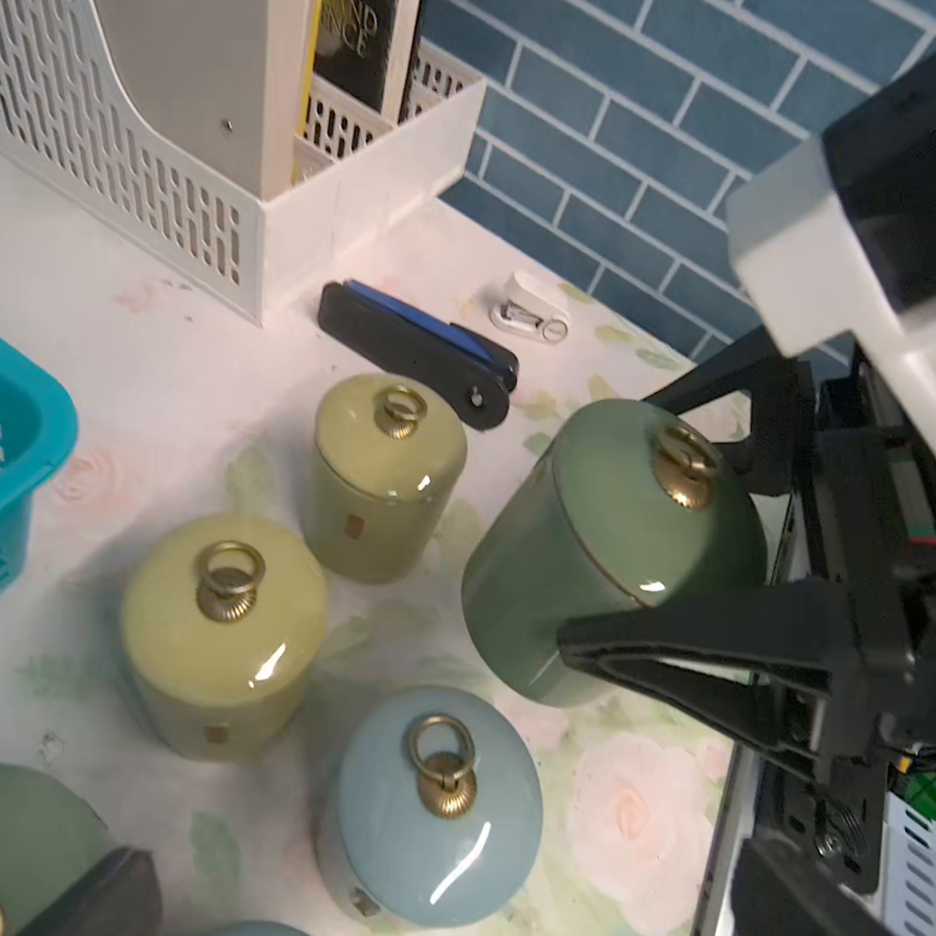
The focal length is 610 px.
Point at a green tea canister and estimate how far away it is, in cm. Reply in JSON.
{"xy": [612, 545], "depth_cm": 18.0}
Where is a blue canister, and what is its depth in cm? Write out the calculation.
Position in the image: (432, 820)
Edges: (333, 784), (541, 831)
Apparent size = √((541 − 333)² + (831 − 784)²) = 213 px
True size ≈ 8.0 cm
Distance = focal length × true size ÷ apparent size = 610 × 8.0 ÷ 213 = 22.9 cm
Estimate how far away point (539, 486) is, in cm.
20.2
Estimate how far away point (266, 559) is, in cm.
24.7
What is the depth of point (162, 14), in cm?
34.3
